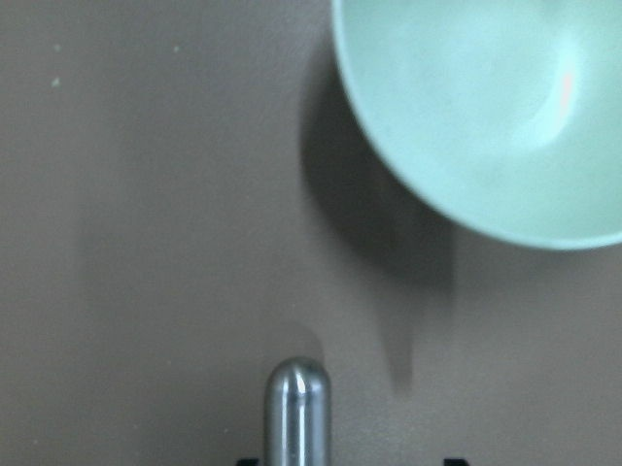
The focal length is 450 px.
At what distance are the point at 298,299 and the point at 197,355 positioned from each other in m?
0.046

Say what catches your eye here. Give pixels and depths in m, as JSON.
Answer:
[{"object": "pale green bowl", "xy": [486, 96], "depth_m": 0.174}]

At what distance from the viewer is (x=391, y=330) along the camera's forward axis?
182 mm

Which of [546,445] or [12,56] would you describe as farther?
[546,445]

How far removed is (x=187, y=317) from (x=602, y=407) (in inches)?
6.94

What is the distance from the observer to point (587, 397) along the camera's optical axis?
18.8 cm

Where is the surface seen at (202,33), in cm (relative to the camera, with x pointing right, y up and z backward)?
(-4.2, 7.6, -17.1)

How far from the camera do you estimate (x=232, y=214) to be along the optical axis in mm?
176

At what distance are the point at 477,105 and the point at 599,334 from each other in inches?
4.25

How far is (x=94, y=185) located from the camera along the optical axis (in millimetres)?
172

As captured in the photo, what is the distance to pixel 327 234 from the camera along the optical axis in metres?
0.178

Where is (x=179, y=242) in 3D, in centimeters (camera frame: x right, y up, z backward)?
(-5.2, -0.4, -17.5)

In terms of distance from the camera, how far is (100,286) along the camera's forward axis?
0.175 m

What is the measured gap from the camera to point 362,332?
181mm

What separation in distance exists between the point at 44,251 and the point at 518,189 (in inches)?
7.08

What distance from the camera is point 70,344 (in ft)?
0.576
